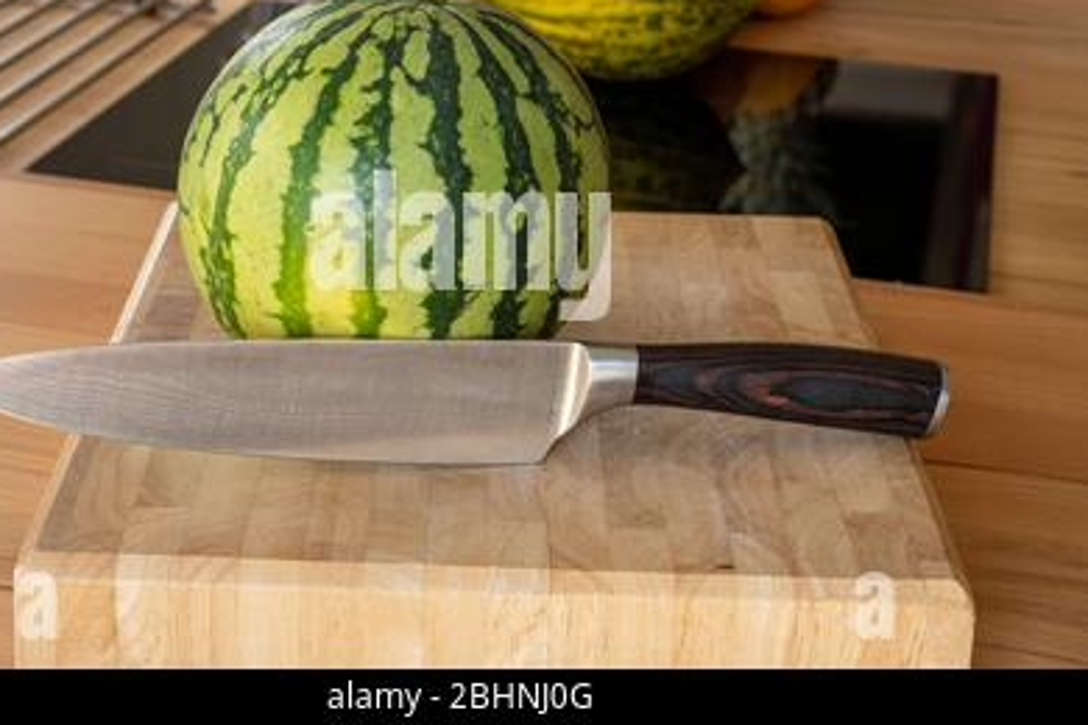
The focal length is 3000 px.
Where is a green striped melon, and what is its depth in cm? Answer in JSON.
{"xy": [380, 138], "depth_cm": 116.4}
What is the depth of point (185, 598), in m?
1.11
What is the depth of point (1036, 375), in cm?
132.1
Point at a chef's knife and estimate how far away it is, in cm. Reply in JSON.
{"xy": [433, 391], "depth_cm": 115.4}
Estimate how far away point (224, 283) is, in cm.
119.9
